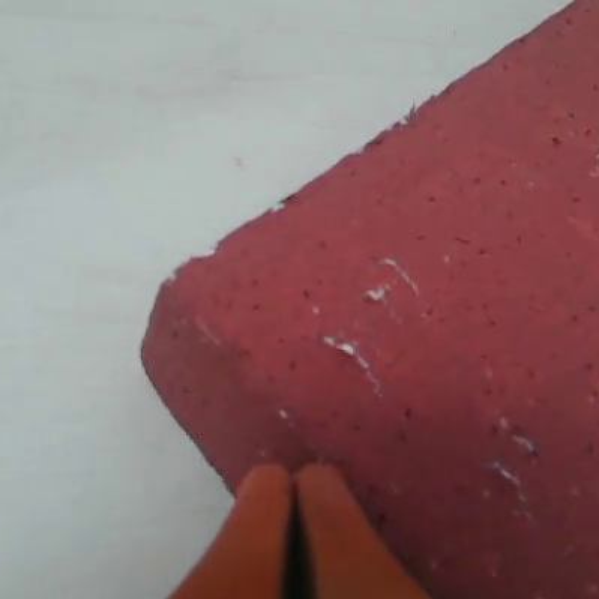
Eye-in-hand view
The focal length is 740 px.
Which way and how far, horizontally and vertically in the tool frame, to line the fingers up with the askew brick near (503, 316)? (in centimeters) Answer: right 4.0 centimeters and up 2.4 centimeters
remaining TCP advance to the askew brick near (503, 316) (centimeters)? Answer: 3.3 centimeters
